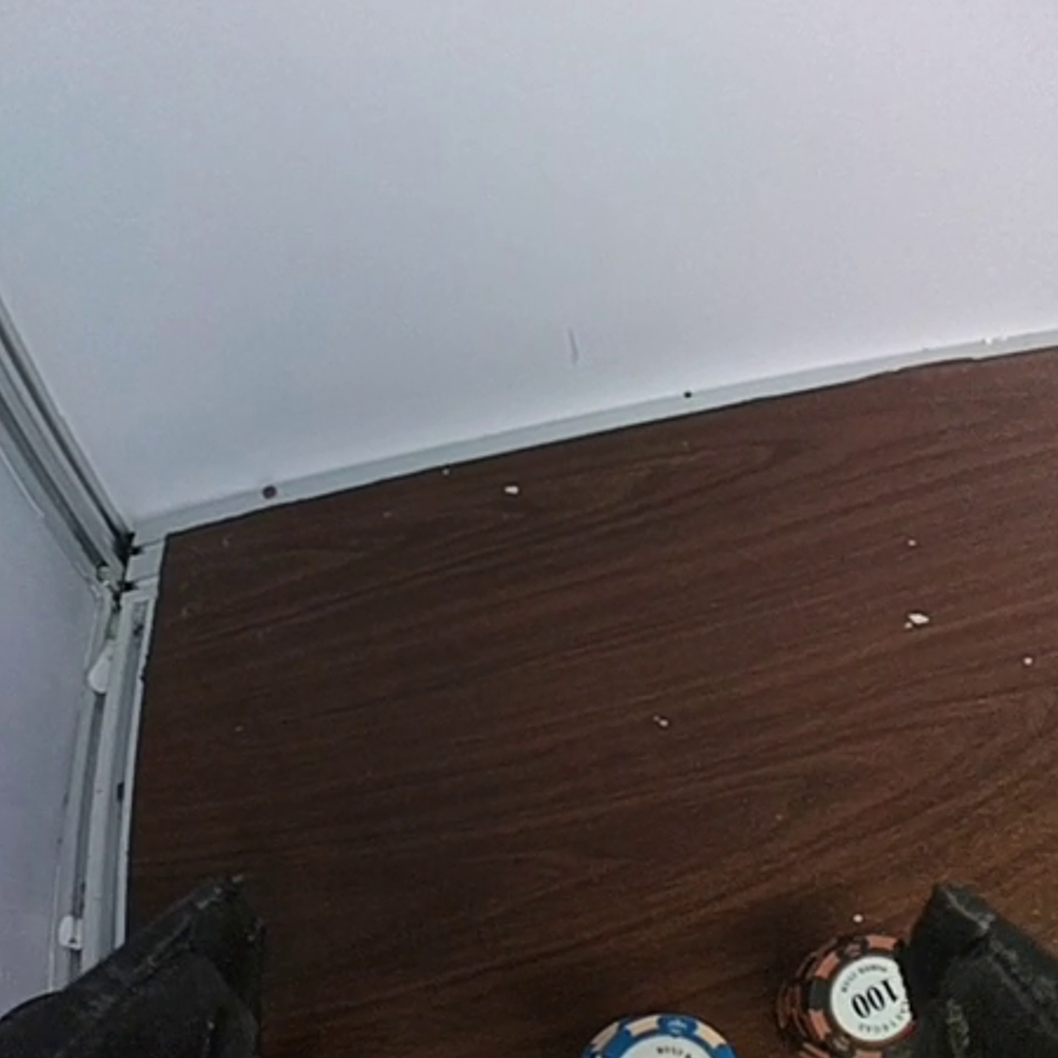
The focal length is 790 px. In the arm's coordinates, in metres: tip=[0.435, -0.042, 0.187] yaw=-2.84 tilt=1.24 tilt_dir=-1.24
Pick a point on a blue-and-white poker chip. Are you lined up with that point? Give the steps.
Blue-and-white poker chip: at (675, 1042)
Spot straight below the gripper: below the image
Offset right in the image ≈ 0.015 m
Offset up in the image ≈ 0.007 m
Image right, in the arm's axes = (cos(yaw), sin(yaw)) = (cos(-2.84), sin(-2.84)) = (-0.955, -0.297)
Image up, in the arm's axes = (-sin(yaw), cos(yaw)) = (0.297, -0.955)
Move = offset right * image right + offset up * image up = 0.015 * (-0.955, -0.297) + 0.007 * (0.297, -0.955) = (-0.012, -0.011) m
New position = tip + move = (0.435, -0.042) + (-0.012, -0.011) = (0.423, -0.053) m
Distance to move = sqrt((-0.012)^2 + (-0.011)^2) = 0.016 m
Lined up (within 0.02 m)? 0.016 < 0.02, so yes
